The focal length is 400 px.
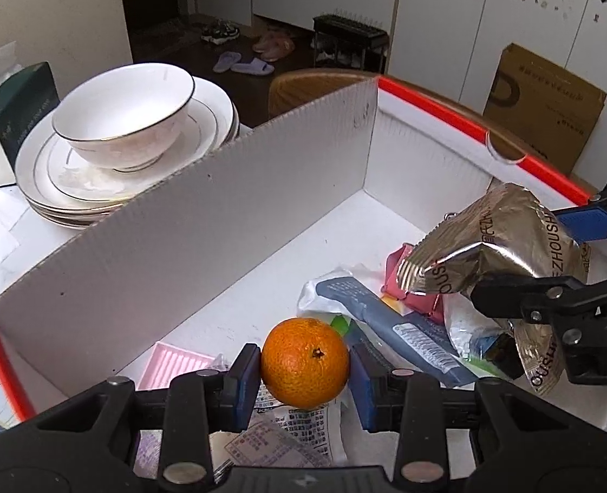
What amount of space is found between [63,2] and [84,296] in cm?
111.6

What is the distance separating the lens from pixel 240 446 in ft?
0.533

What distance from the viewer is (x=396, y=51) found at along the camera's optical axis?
1.797 metres

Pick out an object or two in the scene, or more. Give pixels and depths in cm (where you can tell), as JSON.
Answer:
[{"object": "white bowl", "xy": [128, 116], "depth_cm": 31.3}, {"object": "silver bag", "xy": [488, 243], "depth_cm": 16.0}, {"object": "tissue box", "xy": [3, 126], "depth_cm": 30.7}, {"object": "pink tray", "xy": [179, 365]}, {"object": "blue packet", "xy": [396, 324], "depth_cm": 18.7}]

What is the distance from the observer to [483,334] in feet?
0.584

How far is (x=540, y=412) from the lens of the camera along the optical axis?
0.241ft

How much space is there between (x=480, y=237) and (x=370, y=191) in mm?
182

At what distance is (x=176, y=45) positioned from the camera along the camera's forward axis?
2315 millimetres

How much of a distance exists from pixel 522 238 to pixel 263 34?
257.7 cm

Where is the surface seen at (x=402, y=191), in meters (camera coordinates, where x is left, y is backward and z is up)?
(-0.078, -0.313, 0.044)

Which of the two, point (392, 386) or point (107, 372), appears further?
point (107, 372)

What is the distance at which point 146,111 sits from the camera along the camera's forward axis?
1.042 feet

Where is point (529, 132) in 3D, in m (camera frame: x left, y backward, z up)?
(-0.909, -1.415, 0.465)

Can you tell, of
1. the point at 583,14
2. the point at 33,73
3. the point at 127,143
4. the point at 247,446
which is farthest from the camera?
the point at 583,14

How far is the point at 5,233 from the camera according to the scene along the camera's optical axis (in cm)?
30.2

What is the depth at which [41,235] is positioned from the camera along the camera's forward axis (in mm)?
304

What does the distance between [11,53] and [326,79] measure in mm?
386

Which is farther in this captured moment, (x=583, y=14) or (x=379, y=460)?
(x=583, y=14)
